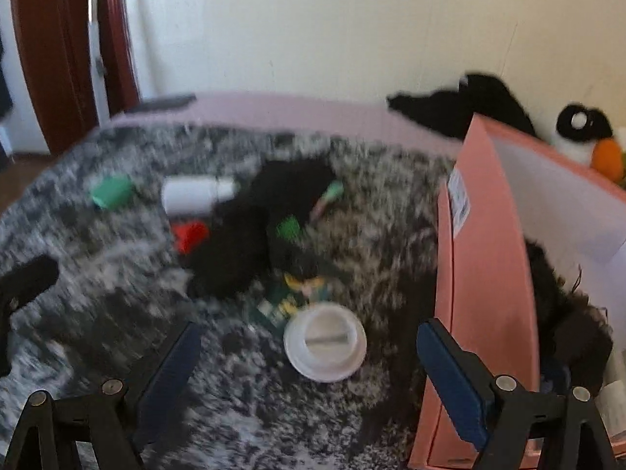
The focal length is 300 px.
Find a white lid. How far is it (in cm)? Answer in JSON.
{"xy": [324, 340], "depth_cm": 20.6}
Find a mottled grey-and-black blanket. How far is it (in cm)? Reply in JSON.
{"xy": [265, 452], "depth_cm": 17.0}
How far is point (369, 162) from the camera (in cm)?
38.8
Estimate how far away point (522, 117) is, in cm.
45.5
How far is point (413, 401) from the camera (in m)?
0.196
